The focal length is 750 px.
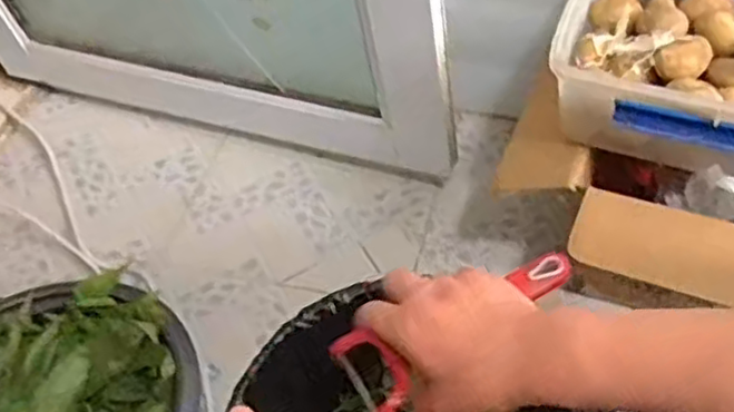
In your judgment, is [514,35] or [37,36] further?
[37,36]

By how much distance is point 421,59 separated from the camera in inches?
30.66

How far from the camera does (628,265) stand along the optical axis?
0.619 m

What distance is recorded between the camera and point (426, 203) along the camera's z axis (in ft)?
3.144

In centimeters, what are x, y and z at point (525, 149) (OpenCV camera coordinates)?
(16.5, -5.9, 76.7)

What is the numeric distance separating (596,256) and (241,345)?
42.1cm

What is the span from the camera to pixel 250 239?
3.157 ft

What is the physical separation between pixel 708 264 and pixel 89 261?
0.710 meters

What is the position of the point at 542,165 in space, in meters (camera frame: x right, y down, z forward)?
(0.178, -0.041, 0.741)

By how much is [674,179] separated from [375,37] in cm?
34.2

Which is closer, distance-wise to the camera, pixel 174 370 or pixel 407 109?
pixel 174 370

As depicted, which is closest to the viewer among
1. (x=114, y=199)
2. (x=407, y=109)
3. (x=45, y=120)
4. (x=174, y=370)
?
(x=174, y=370)

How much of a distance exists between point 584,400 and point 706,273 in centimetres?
29.1

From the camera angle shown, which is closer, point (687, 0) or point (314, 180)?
point (687, 0)

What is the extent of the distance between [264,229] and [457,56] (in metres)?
0.333

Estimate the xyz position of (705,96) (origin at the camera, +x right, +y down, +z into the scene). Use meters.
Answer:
(0.291, -0.095, 0.611)

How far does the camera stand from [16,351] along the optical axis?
0.720 meters

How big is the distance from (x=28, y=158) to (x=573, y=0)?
770 mm

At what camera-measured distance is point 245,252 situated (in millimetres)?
953

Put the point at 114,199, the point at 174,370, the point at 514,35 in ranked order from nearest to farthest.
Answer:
the point at 174,370 → the point at 514,35 → the point at 114,199

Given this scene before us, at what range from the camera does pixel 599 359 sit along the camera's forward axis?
0.365m

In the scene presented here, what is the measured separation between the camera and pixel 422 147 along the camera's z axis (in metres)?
0.880

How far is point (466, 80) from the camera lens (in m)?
0.995
